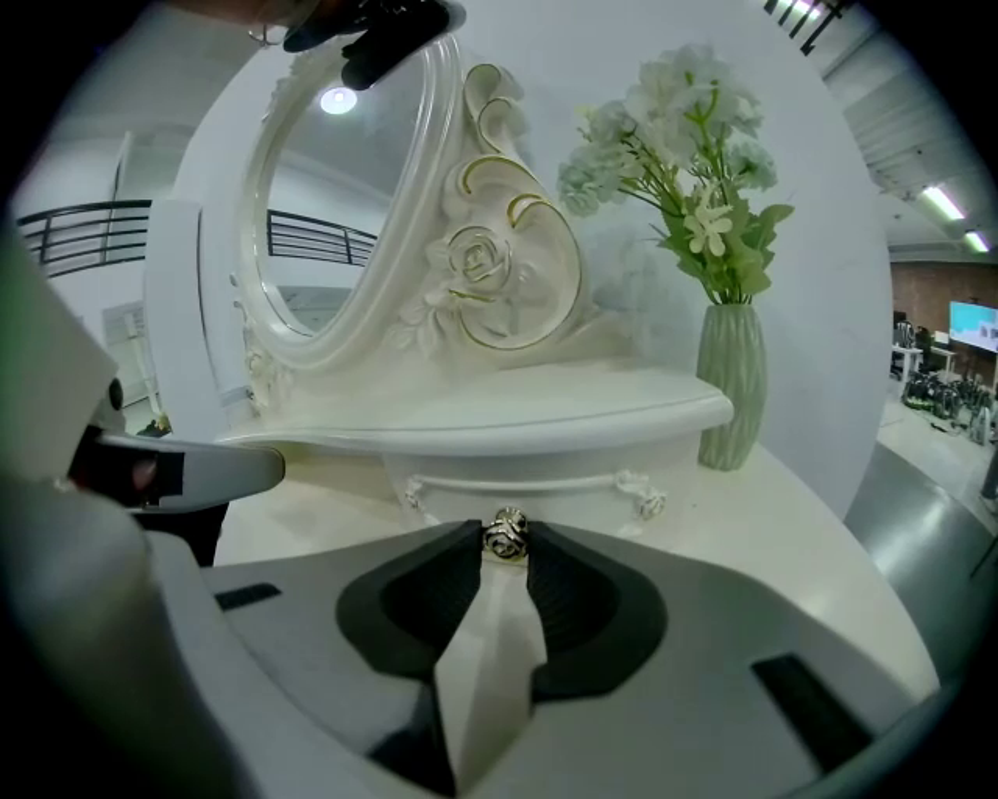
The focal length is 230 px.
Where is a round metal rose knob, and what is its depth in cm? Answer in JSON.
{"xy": [504, 537], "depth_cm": 8.1}
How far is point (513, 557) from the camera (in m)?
0.080
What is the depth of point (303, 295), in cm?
317.0
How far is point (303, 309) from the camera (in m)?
3.269
